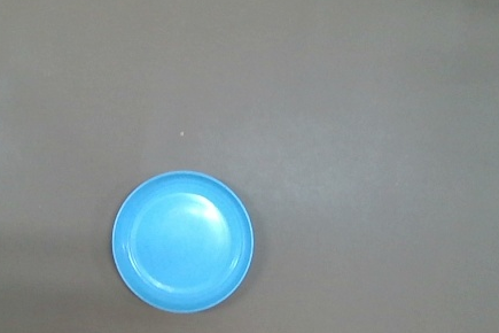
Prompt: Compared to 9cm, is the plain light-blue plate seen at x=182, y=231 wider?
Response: Yes

